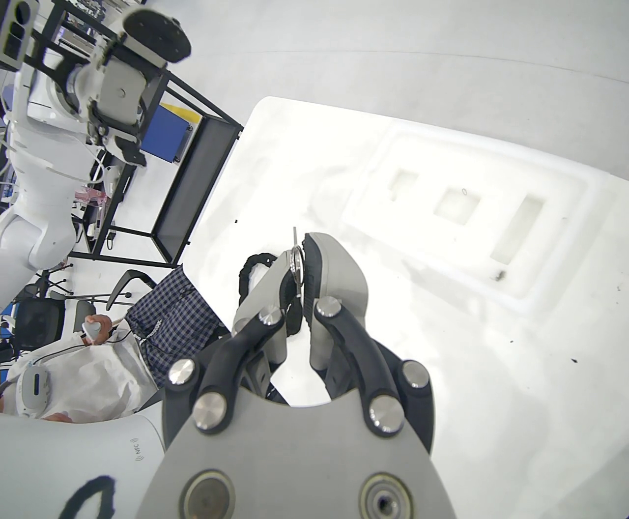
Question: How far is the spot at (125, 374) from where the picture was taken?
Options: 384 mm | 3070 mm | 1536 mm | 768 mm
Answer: 768 mm

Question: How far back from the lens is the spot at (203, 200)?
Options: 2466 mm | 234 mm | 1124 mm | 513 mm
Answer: 1124 mm

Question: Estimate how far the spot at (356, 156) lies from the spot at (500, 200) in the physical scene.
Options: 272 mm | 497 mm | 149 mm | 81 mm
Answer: 272 mm

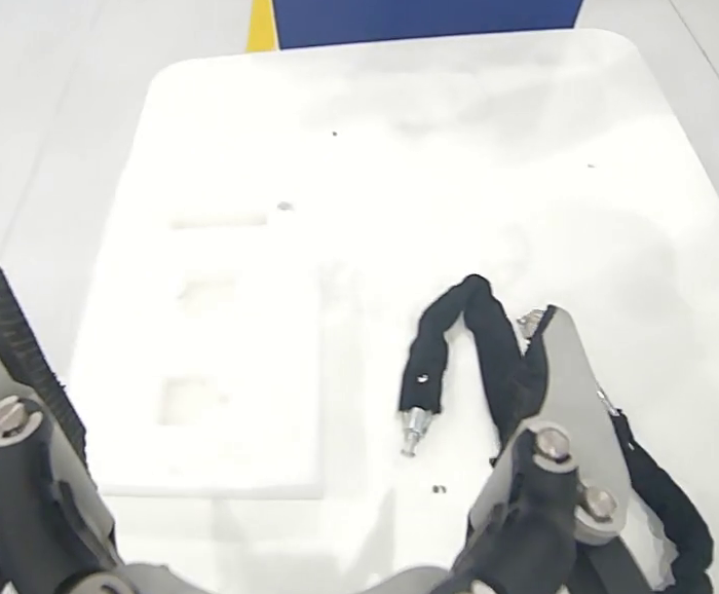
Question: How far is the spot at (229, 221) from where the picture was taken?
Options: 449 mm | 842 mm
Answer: 449 mm

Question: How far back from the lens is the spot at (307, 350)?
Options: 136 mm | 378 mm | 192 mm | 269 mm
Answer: 378 mm

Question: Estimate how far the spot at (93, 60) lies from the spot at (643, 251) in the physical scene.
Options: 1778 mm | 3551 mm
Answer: 1778 mm

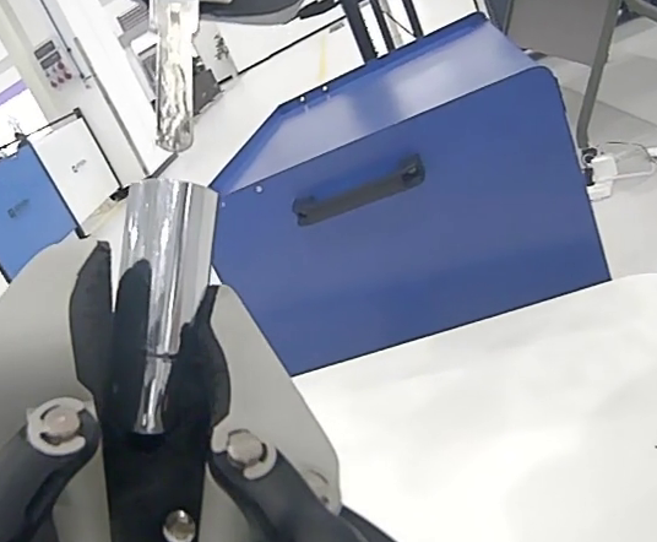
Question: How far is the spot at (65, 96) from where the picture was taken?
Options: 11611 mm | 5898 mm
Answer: 5898 mm

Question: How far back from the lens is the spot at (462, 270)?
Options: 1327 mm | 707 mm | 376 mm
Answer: 707 mm

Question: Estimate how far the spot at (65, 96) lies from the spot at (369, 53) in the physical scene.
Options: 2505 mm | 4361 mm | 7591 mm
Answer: 4361 mm

